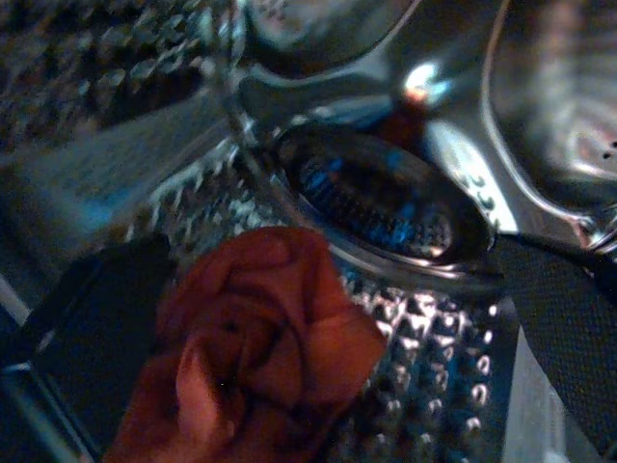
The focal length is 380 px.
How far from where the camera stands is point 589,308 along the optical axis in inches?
2.68

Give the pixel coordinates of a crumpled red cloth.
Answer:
[250,357]

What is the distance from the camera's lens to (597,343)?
6.8 cm

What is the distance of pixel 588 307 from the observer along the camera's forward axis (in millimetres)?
68

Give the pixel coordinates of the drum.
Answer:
(434, 375)
